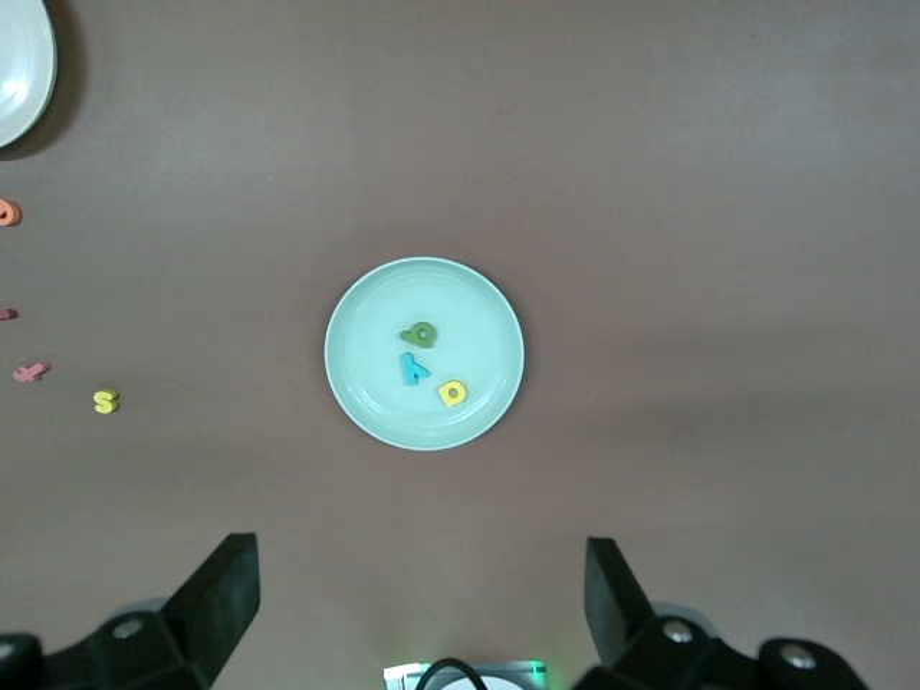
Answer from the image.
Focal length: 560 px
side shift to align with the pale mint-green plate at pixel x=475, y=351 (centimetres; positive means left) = -2.6
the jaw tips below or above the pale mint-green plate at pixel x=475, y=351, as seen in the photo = below
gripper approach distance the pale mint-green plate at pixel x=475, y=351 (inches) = 16.3
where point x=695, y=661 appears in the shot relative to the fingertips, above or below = below
